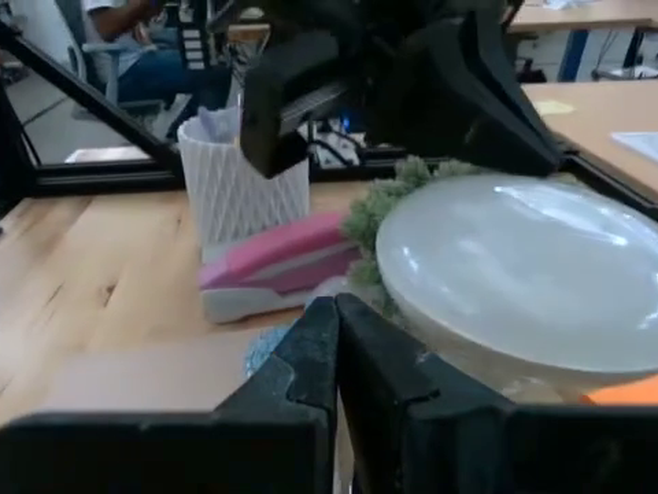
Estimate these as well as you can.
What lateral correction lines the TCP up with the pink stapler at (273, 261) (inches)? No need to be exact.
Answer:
With respect to the gripper tips, the lateral displacement of the pink stapler at (273, 261) is 1 in to the left.
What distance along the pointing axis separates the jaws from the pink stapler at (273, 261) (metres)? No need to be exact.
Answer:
The forward offset of the pink stapler at (273, 261) from the gripper's fingertips along the approach axis is 0.22 m.
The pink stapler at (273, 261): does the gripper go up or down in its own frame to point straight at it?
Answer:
To aim directly at the pink stapler at (273, 261), the end effector must shift, in its own frame, down.
